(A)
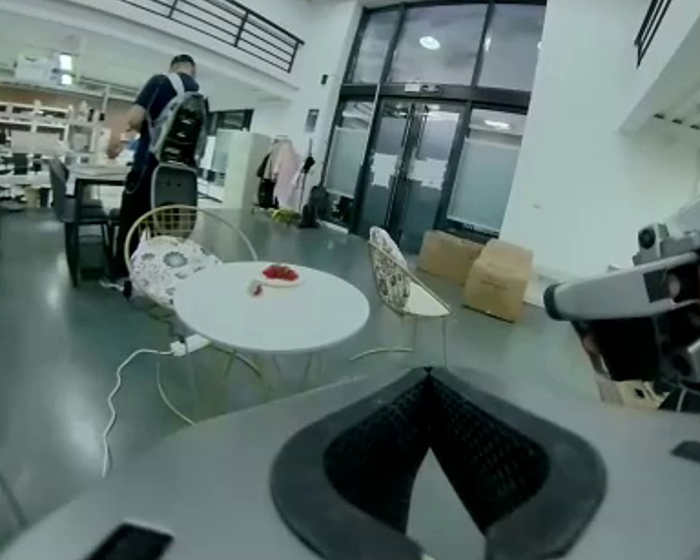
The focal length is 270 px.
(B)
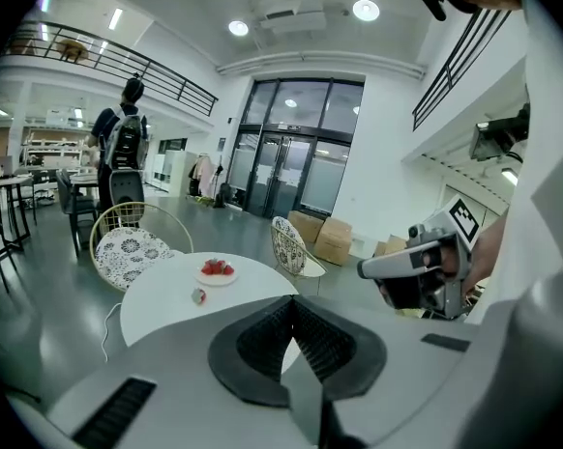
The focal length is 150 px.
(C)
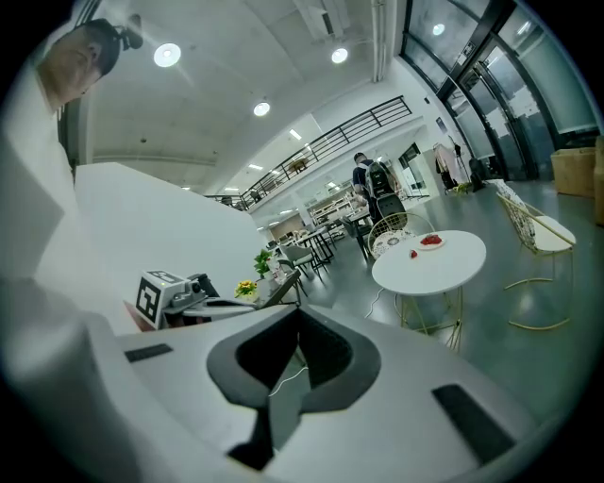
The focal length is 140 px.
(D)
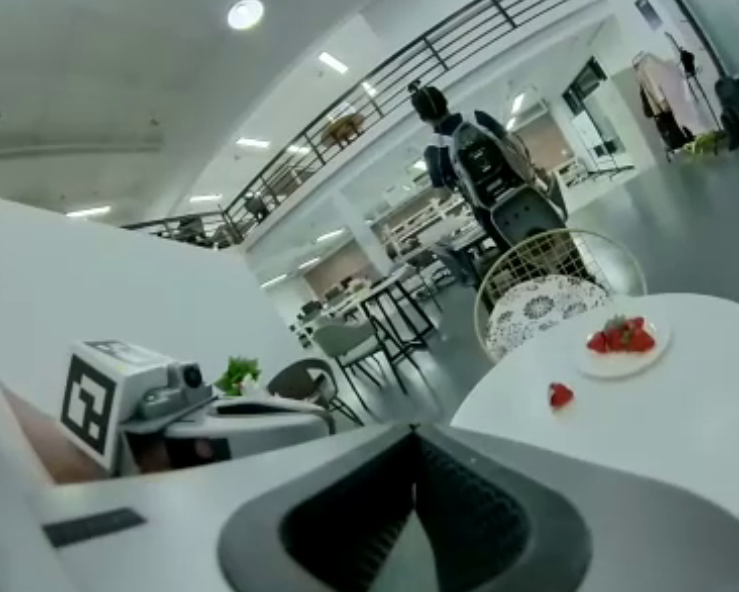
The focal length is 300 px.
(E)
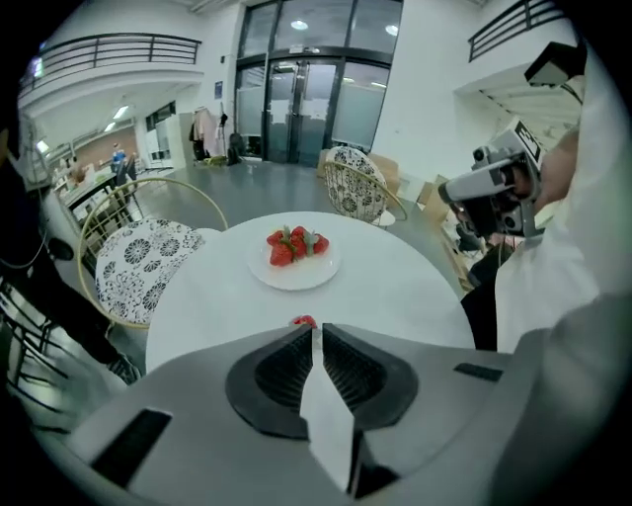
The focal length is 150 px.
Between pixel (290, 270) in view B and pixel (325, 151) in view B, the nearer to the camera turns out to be pixel (290, 270) in view B.
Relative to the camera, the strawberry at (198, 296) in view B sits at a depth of 31 cm.
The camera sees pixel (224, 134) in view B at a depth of 373 cm.
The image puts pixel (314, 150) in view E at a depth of 285 cm.
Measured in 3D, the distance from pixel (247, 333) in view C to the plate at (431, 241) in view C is 77 cm.
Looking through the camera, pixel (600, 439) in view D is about 26 cm away.
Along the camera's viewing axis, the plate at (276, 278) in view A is 82 cm out.
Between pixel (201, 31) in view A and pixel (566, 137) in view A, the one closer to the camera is pixel (566, 137) in view A.
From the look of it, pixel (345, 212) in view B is 305 cm from the camera.
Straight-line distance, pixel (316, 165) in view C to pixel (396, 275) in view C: 490 cm.
